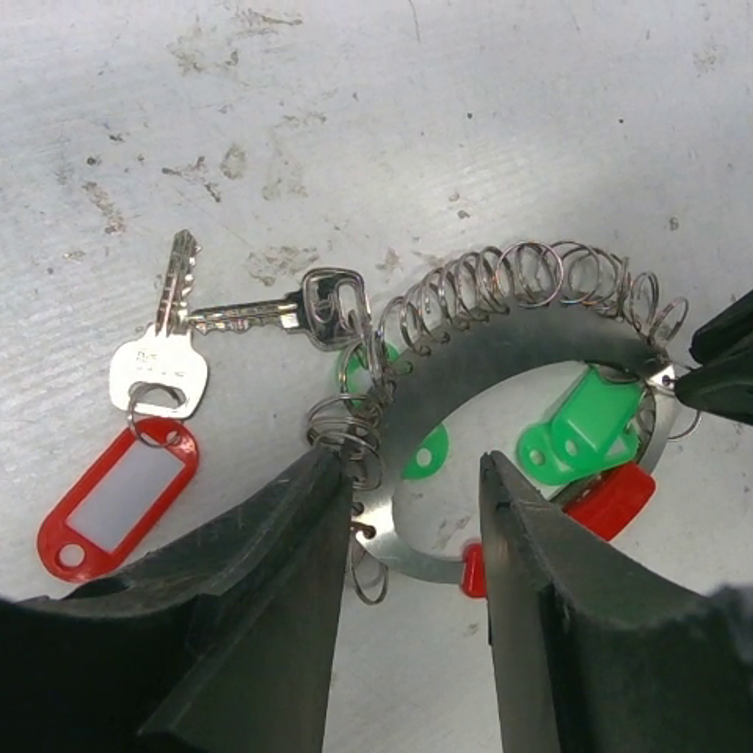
**If the silver key near (156, 361) started tipping sideways toward the green-tagged key near (581, 443), which side of the silver key near (156, 361), right or left as the camera sees it, would need a brace?**
right

**Suppose you trimmed away the left half of the picture. Would most of the red-tagged key near (129, 487) remain?**
no

**If the photo were cut vertically halfway between the red-tagged key near (129, 487) and the green-tagged key near (581, 443), would the red-tagged key near (129, 487) be on the left or right piece?**
left

